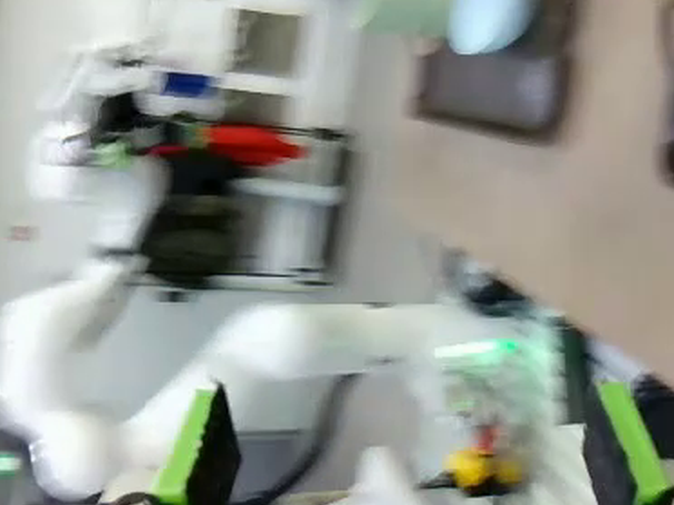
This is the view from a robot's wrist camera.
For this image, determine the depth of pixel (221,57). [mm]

Roughly 3976mm

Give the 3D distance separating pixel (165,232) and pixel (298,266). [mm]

Roughly 969mm

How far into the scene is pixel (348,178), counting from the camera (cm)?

Roughly 406.7cm

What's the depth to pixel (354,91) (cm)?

Roughly 407.5cm

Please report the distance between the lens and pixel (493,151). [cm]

Roughly 79.4cm

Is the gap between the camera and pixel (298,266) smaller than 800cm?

Yes

